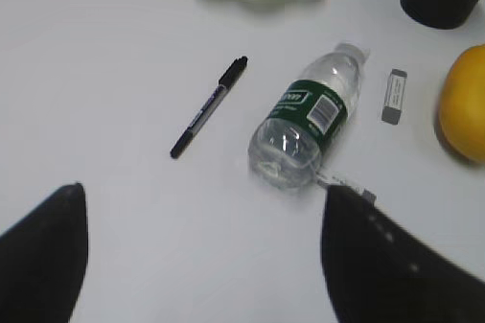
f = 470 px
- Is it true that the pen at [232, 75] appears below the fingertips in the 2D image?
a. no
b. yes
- a. no
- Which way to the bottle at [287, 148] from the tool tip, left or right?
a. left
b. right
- b. right
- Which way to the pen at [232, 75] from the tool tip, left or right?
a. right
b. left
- a. right
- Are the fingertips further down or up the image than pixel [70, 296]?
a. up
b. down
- a. up
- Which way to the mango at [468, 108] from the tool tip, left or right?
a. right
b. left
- a. right
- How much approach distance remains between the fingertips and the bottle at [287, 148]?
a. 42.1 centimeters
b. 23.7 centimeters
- b. 23.7 centimeters
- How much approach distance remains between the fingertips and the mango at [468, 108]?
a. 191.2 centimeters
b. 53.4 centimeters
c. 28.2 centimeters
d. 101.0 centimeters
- c. 28.2 centimeters
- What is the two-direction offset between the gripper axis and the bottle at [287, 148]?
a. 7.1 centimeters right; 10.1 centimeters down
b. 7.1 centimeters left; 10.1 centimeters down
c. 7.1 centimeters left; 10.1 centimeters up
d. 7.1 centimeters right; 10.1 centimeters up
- a. 7.1 centimeters right; 10.1 centimeters down
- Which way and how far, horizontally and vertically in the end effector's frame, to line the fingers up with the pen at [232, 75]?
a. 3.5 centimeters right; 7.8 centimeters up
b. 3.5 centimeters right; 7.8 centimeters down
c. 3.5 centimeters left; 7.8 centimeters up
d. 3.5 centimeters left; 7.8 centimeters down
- b. 3.5 centimeters right; 7.8 centimeters down
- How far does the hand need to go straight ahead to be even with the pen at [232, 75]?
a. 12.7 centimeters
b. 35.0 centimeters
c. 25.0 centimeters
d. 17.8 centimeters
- b. 35.0 centimeters
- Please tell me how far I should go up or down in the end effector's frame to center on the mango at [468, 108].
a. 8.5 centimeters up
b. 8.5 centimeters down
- b. 8.5 centimeters down
